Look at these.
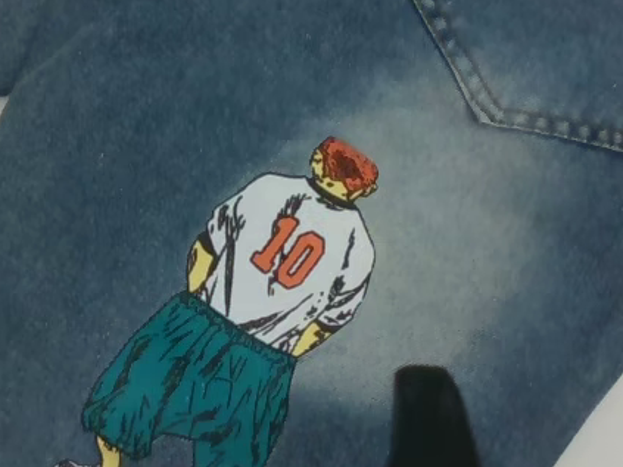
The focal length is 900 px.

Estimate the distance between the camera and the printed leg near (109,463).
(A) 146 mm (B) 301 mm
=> B
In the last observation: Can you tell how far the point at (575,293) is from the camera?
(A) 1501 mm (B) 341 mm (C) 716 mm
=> B
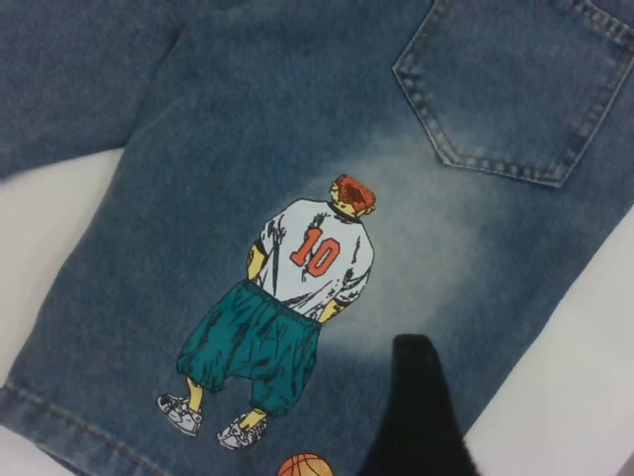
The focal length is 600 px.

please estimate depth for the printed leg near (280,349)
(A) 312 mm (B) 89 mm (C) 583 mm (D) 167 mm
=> A
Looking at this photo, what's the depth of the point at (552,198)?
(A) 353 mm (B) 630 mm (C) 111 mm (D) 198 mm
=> A
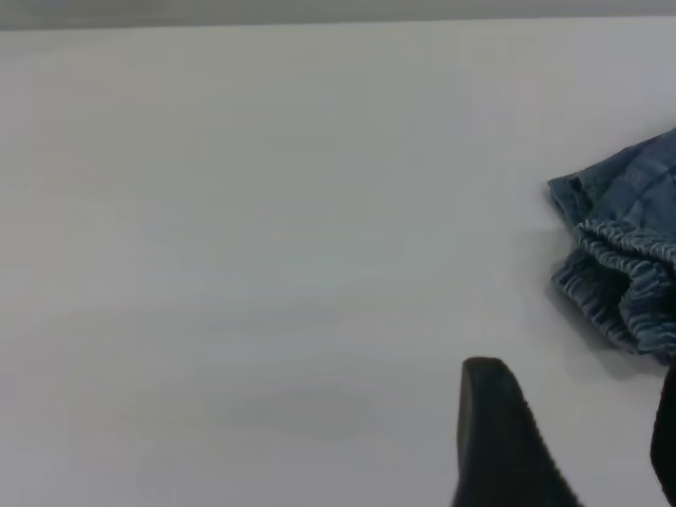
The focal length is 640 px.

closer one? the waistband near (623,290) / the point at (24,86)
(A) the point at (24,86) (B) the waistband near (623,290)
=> B
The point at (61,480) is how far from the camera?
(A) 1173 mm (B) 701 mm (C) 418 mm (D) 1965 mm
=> C
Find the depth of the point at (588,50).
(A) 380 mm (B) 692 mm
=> B
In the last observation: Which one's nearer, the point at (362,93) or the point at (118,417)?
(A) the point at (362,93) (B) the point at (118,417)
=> B
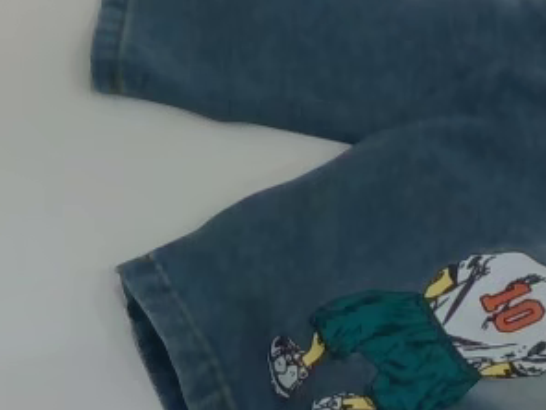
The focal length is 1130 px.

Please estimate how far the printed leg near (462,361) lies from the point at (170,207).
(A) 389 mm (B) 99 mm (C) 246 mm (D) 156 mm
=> D
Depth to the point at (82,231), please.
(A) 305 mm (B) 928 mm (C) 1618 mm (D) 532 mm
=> D
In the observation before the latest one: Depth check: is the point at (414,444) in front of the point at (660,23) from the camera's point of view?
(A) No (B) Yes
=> B
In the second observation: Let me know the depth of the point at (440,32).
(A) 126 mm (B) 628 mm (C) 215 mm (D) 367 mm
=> D
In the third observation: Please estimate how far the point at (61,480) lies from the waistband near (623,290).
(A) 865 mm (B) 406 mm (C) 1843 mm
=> B
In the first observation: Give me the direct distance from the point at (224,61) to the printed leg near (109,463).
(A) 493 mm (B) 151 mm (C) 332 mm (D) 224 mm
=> B
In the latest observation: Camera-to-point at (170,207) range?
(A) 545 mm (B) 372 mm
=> A
